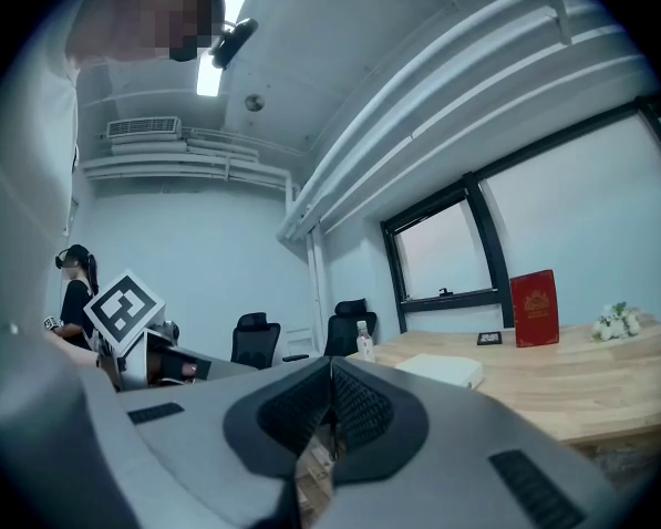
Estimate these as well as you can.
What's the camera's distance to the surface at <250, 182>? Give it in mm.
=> roughly 2000 millimeters
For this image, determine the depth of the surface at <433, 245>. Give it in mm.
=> roughly 1312 millimeters
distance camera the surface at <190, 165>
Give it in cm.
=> roughly 159.8 centimeters
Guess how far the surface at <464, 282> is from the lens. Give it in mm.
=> roughly 1083 millimeters
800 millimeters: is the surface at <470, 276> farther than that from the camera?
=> yes
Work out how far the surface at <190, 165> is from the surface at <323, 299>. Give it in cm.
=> roughly 240.4 centimeters
